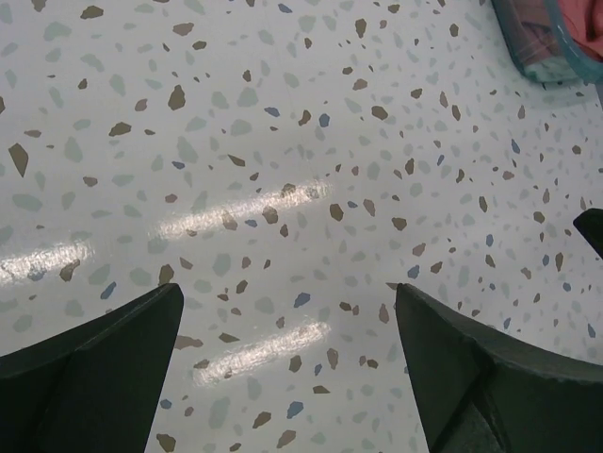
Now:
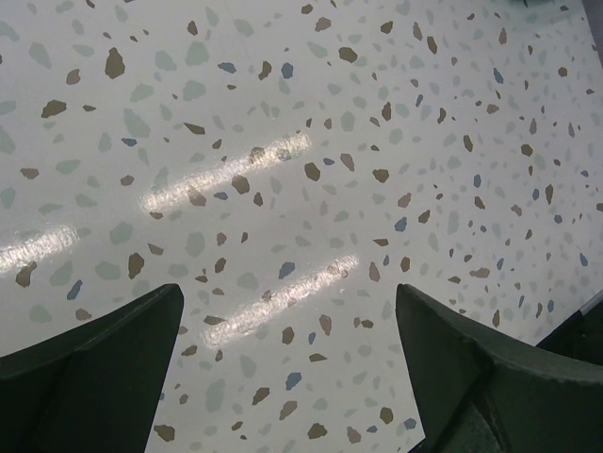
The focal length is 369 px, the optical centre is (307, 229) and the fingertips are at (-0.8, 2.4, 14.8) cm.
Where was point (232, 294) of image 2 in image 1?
[248, 316]
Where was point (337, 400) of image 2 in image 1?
[335, 437]
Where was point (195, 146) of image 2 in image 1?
[235, 176]
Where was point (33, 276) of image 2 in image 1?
[75, 272]
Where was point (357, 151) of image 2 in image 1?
[379, 199]
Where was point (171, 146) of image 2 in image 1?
[213, 173]
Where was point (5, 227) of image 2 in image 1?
[59, 225]
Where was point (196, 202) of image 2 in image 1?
[228, 226]
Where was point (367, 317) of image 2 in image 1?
[373, 357]
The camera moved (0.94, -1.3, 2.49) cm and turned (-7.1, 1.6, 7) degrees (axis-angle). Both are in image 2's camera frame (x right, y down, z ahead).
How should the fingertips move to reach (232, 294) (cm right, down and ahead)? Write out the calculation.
Same point in image 1: (248, 316)
Lens distortion: small
With the camera's turn undone = (248, 316) rotated by (7.1, -1.6, -7) degrees = (247, 276)
Disparity in y = 276 - 294 = -18 px
Pixels from centre = 276 - 229 = 47 px
Depth = (focal length × move down - pixels from centre × move ahead) / disparity = (369 × (-1.3) - 47 × 2.49) / (-18) = (-479.7 - 117.03) / (-18) = -596.73 / (-18) = 33.2 cm
Right of the camera = (x - centre x) × depth / focal length = (232 - 307) × 33.2 / 369 = -6.7 cm
Down from the camera = (y - centre y) × depth / focal length = (294 - 229) × 33.2 / 369 = 5.8 cm
Offset = (right, down, depth) - fingertips = (-6.7, 5.8, 33.2) - (-0.8, 2.4, 14.8) = (-5.9, 3.4, 18.4) cm
Is that point where the fingertips would close? no
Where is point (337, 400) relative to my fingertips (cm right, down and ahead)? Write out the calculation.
Same point in image 1: (335, 437)
Lens distortion: small
With the camera's turn undone = (335, 437) rotated by (7.1, -1.6, -7) degrees = (344, 376)
Disparity in y = 376 - 400 = -24 px
Pixels from centre = 376 - 229 = 147 px
Depth = (focal length × move down - pixels from centre × move ahead) / disparity = (369 × (-1.3) - 147 × 2.49) / (-24) = (-479.7 - 366.03) / (-24) = -845.73 / (-24) = 35.2 cm
Right of the camera = (x - centre x) × depth / focal length = (337 - 307) × 35.2 / 369 = 2.9 cm
Down from the camera = (y - centre y) × depth / focal length = (400 - 229) × 35.2 / 369 = 16.3 cm
Offset = (right, down, depth) - fingertips = (2.9, 16.3, 35.2) - (-0.8, 2.4, 14.8) = (3.7, 13.9, 20.4) cm
Is that point where the fingertips would close? no
